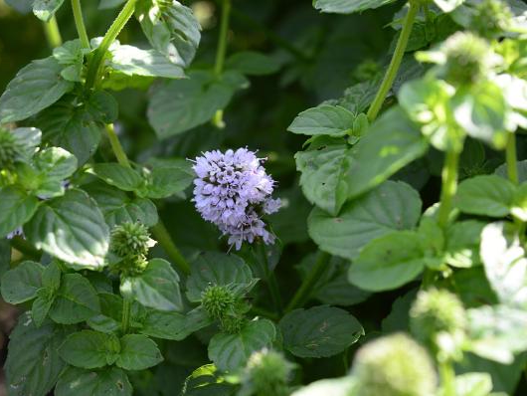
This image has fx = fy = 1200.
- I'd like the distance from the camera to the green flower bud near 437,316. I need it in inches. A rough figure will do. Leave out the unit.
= 13
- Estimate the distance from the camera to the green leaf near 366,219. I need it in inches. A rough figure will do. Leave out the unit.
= 15
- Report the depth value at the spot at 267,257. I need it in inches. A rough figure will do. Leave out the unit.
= 18
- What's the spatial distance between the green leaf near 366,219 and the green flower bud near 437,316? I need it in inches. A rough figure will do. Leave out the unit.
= 3
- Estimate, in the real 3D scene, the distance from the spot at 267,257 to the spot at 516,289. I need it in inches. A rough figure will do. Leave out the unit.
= 5
